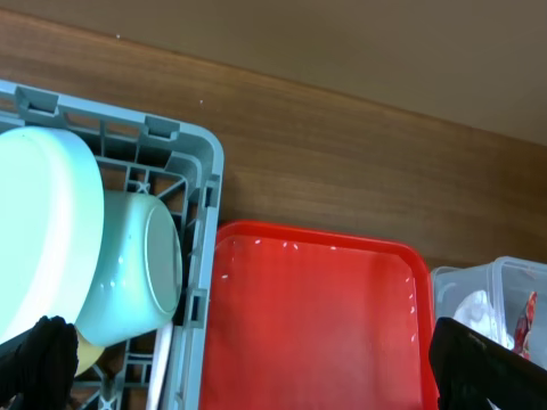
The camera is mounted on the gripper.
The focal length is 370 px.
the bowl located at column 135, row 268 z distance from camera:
23.1 cm.
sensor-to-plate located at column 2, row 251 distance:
20.7 cm.
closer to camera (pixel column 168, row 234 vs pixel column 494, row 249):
Pixel column 168, row 234.
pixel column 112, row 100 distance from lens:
39.7 cm.
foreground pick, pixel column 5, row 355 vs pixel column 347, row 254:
Pixel column 5, row 355.
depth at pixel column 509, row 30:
40.6 cm.
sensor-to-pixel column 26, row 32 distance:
37.9 cm.
